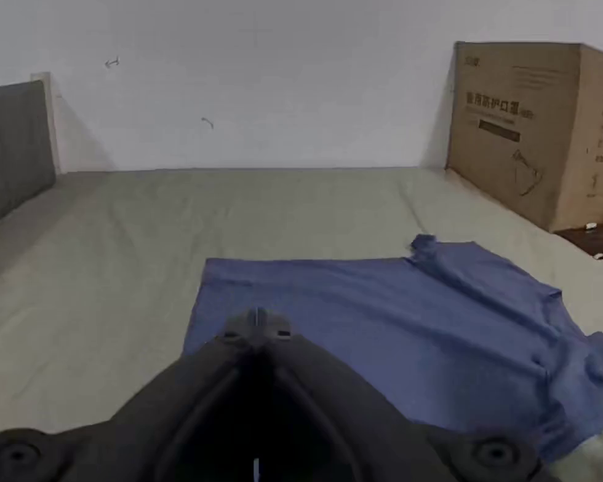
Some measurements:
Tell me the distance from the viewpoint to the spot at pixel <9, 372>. 34.3 cm
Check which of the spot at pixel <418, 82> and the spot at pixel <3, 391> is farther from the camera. the spot at pixel <418, 82>
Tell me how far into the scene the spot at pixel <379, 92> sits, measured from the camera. 116.1 cm
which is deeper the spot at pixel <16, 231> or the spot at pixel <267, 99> the spot at pixel <267, 99>
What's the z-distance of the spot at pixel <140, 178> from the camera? 105.8 cm
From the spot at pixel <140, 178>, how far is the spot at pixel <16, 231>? 46.8 cm
